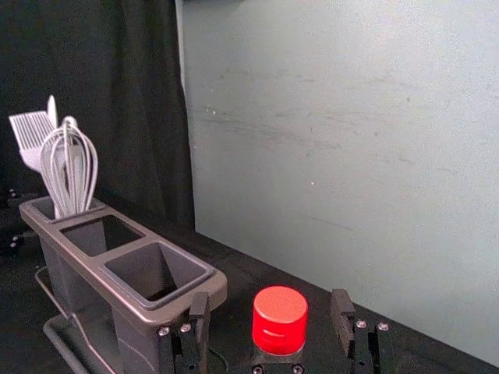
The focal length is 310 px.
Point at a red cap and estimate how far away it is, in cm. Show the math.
Position in the image: (280, 312)
Edges: (280, 285), (280, 356)
Size in the image = 356 - 285 = 71 px
Actual size ~ 3.6 cm
Depth = focal length * actual size / size in the image = 310 * 3.6 / 71 = 15.7 cm
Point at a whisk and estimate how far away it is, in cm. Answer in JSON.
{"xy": [74, 175], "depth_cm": 28.0}
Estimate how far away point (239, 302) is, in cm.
41.3
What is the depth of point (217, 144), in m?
0.90
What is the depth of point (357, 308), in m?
0.40
